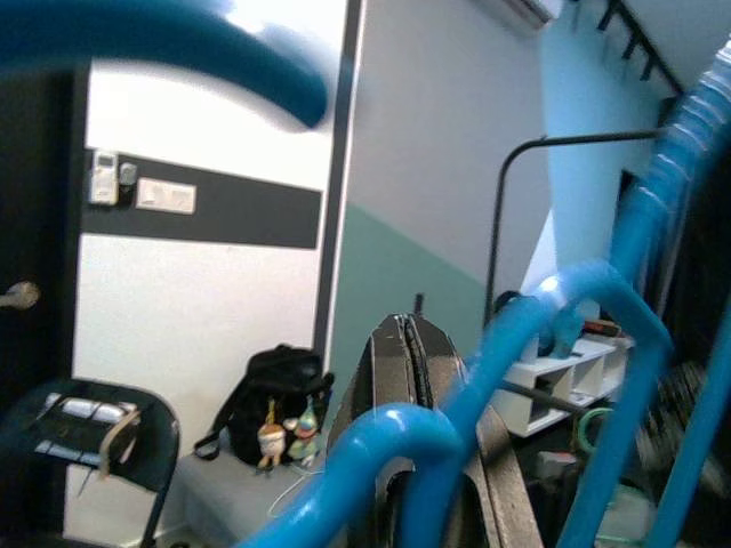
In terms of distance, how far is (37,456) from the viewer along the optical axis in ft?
3.00

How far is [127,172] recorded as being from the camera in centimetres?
120.7

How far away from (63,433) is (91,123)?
733 mm

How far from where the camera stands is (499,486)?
0.222ft

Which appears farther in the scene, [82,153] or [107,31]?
[82,153]

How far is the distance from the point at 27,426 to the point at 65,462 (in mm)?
112

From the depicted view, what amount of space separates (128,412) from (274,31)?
3.323ft

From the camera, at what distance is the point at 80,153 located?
1140 mm

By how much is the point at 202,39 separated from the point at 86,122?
50.81 inches

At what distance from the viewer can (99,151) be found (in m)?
1.16

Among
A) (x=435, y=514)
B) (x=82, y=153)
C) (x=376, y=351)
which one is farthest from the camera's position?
(x=82, y=153)

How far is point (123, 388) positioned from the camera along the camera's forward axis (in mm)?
979

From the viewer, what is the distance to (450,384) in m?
0.08

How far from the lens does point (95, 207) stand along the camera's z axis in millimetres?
1164

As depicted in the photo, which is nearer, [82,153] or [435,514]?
[435,514]

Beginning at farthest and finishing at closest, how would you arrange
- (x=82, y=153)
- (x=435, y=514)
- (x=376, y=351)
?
(x=82, y=153), (x=376, y=351), (x=435, y=514)

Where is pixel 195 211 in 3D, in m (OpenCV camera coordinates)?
(-0.491, -0.159, 1.337)

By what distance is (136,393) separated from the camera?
0.97 m

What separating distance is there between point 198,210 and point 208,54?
4.408ft

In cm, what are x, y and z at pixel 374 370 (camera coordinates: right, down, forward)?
(0.2, 1.8, 8.2)

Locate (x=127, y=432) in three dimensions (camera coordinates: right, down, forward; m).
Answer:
(-0.468, 0.325, 0.904)

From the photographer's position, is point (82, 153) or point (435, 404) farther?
point (82, 153)

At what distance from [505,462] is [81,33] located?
9.7cm
